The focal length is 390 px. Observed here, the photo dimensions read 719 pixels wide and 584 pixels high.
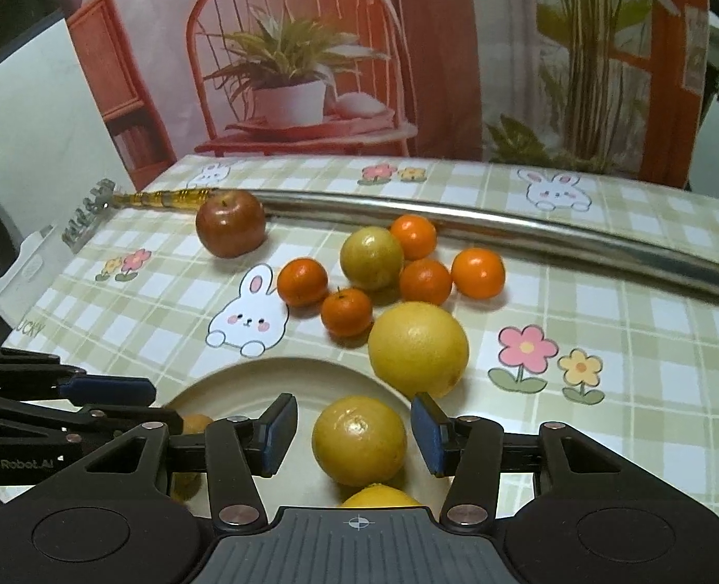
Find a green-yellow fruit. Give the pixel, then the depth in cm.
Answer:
[372,257], 30.8 cm

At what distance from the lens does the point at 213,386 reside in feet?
0.737

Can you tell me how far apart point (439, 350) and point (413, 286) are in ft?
0.273

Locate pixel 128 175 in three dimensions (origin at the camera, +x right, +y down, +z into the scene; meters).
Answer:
(-0.685, -0.355, 0.972)

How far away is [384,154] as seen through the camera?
0.760 meters

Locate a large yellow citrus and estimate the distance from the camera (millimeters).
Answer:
(418, 348), 223 millimeters

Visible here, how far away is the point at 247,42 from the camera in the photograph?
0.634 meters

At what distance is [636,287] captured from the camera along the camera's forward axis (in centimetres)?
28.5

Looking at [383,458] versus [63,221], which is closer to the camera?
[383,458]

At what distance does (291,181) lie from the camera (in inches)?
20.52

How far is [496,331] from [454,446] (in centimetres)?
20.8

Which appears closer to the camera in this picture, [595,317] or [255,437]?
[255,437]

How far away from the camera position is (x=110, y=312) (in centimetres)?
39.0

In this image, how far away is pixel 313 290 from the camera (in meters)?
0.324

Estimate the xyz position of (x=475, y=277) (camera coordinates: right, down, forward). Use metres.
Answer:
(0.089, -0.011, 0.290)

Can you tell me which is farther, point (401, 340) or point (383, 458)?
point (401, 340)

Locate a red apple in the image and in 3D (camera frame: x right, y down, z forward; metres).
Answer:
(231,229), at (-0.130, -0.064, 0.377)

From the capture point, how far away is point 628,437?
0.659 ft

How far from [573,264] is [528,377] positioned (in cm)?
13.2

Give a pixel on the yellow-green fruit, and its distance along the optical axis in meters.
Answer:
(358, 441), 0.160 meters

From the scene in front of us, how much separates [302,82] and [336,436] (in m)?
0.712

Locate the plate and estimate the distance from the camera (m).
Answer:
[278, 377], 0.228 m
